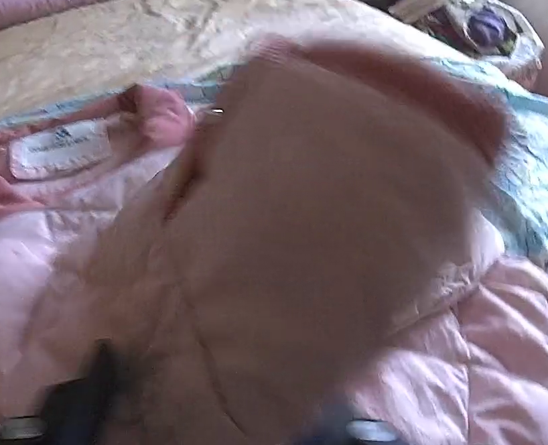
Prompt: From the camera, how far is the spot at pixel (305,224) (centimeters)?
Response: Around 8.7 centimeters.

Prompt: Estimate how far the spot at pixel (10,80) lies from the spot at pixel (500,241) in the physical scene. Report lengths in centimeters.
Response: Around 66.0 centimeters.

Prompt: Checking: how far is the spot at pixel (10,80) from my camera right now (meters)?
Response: Around 0.520 meters.

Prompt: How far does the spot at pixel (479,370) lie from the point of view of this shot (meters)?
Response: Around 0.192 meters.

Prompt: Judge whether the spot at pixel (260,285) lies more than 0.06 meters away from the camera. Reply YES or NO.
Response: YES.

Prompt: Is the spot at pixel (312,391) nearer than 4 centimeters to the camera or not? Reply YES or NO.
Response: NO.

